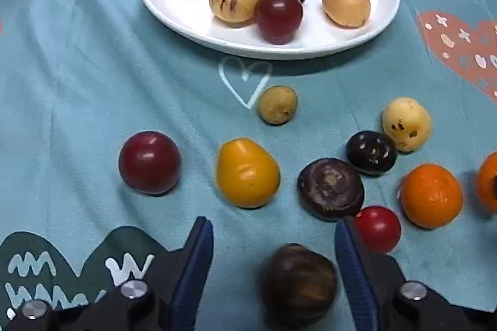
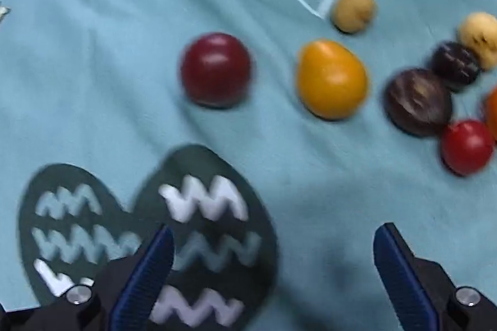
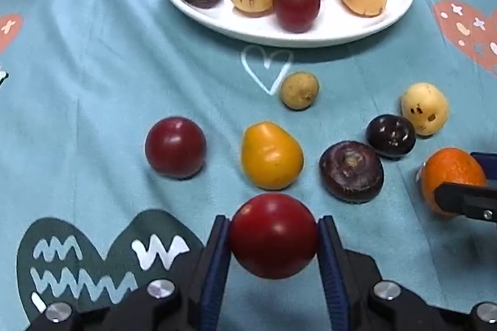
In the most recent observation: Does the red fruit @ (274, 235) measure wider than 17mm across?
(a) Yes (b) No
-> a
